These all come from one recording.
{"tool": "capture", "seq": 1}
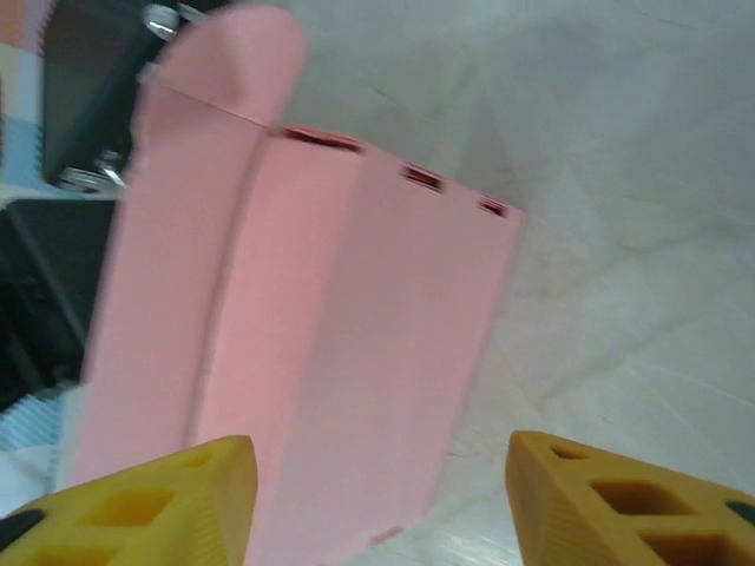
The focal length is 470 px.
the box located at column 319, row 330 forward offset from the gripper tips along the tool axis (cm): 4.5
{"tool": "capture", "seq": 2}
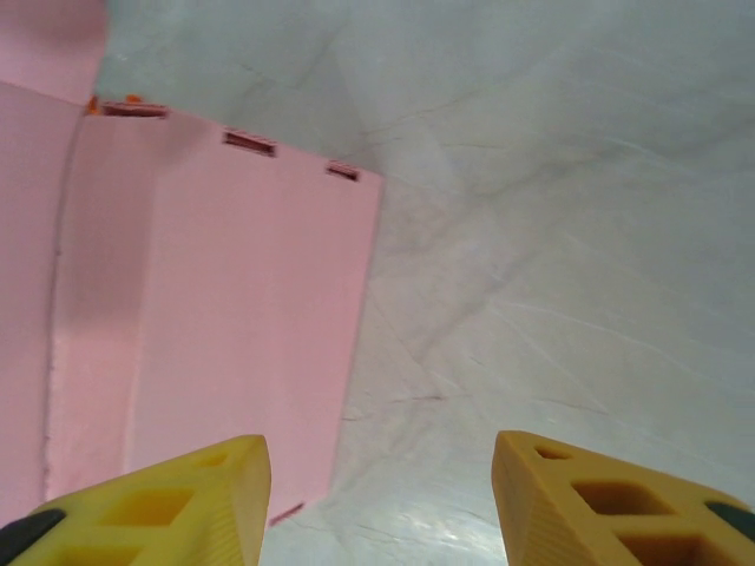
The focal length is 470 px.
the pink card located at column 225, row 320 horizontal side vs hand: left
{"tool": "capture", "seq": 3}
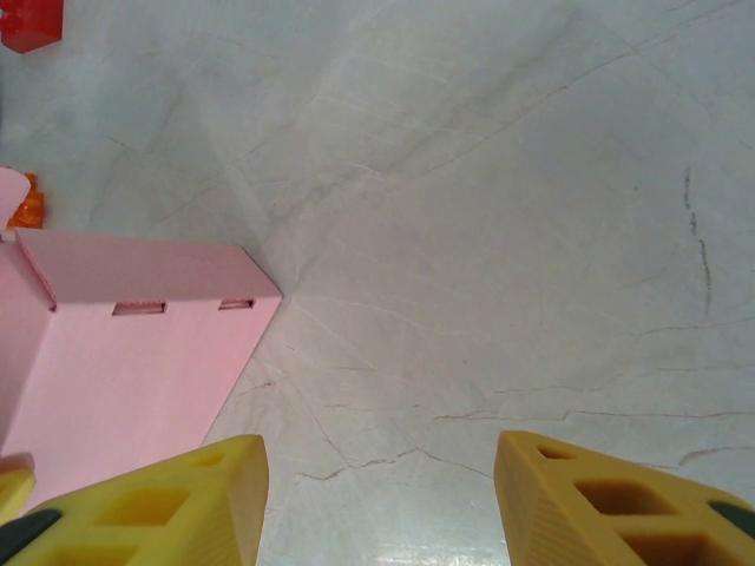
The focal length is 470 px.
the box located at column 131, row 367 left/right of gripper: left
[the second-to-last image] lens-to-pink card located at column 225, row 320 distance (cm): 14.9
